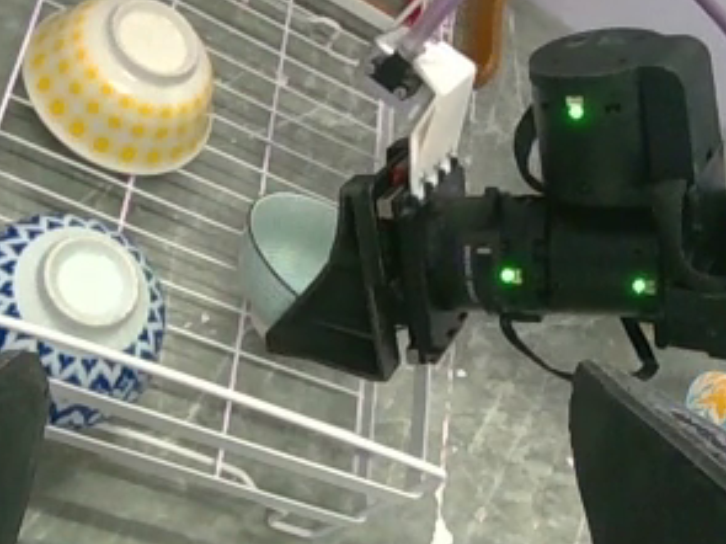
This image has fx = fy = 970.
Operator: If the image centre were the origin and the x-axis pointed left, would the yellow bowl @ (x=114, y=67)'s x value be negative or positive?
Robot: positive
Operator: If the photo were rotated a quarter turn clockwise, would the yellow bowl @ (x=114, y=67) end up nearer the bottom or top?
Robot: top
